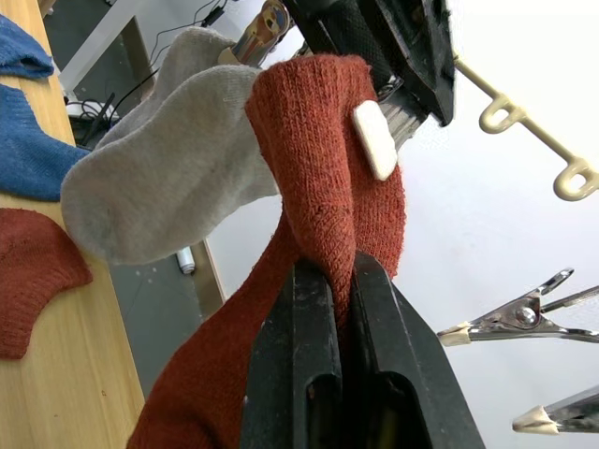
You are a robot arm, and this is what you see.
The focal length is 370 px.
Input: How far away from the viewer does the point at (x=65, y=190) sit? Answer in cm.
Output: 22.3 cm
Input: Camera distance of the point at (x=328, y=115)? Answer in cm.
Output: 8.3 cm
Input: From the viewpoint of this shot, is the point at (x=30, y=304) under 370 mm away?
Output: Yes
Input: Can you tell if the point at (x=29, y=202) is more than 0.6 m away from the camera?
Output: No
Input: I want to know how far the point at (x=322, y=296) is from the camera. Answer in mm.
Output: 70 mm
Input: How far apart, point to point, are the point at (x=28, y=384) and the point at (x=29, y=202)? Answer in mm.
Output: 130 mm
